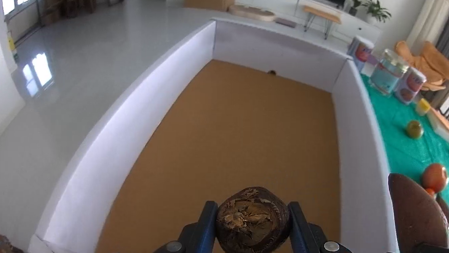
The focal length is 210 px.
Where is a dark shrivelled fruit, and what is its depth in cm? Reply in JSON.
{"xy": [252, 226], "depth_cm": 10.3}
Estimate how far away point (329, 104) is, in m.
0.406
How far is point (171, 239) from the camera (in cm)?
20.3
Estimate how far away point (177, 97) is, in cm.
33.3
